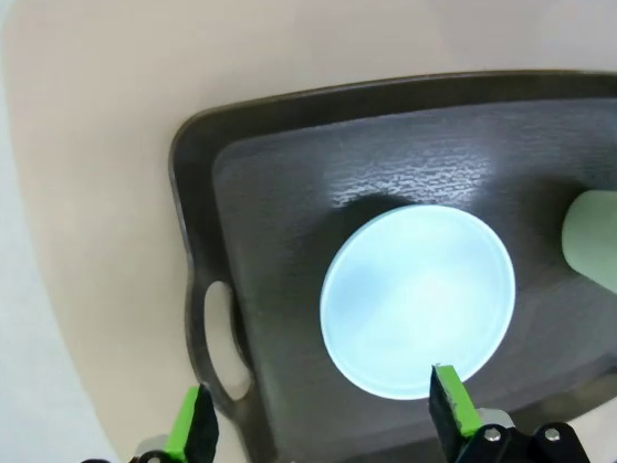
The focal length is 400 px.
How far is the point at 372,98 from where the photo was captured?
23.7 centimetres

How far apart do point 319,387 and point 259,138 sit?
0.588 feet

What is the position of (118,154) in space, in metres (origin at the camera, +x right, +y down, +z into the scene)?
(-0.116, -0.048, 0.224)

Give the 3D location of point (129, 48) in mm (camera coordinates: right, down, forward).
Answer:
(-109, -115, 214)

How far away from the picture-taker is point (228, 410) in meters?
0.264

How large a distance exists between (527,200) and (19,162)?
352mm

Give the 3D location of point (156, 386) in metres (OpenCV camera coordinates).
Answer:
(-0.107, 0.110, 0.257)

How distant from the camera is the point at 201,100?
229 millimetres

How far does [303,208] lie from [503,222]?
5.62 inches

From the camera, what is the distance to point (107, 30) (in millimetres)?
208

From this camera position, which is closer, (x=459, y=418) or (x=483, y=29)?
(x=459, y=418)

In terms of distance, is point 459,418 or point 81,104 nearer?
point 459,418

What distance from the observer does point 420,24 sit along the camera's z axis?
0.236 metres

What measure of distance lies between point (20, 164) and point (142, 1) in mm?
131

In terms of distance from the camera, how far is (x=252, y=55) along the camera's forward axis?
0.231 metres

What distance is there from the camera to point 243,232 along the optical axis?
0.247 meters

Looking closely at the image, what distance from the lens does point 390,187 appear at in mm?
250

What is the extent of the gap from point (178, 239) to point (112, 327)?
0.258 ft

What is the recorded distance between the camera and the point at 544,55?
9.71 inches

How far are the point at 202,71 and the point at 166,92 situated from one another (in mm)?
26

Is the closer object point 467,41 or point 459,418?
point 459,418
